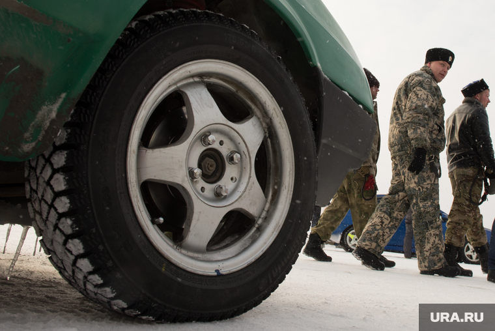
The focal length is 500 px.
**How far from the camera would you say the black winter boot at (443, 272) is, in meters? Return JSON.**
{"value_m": 3.79}

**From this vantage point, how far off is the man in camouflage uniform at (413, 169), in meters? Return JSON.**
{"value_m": 3.87}

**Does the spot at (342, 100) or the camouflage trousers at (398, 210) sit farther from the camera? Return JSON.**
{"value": "camouflage trousers at (398, 210)"}

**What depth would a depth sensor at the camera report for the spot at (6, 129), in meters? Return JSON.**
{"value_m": 1.50}

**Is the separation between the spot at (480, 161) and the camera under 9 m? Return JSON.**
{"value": true}

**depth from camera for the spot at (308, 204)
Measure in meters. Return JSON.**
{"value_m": 2.07}

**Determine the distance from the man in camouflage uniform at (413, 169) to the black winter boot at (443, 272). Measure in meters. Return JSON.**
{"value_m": 0.80}

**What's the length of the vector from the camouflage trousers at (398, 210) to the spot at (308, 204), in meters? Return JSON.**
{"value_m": 2.24}

